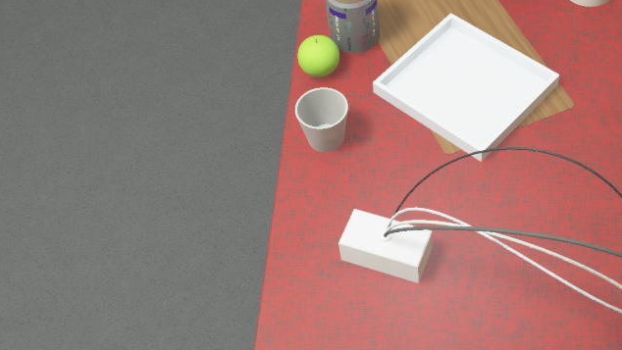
- the jar @ <352, 9> z-depth: 1.49 meters
- estimated depth of the cup @ <322, 115>: 1.49 meters
- lens-to-tray @ <466, 85> distance: 1.51 meters
- the tray @ <466, 85> → the jar @ <352, 9> length: 0.22 meters
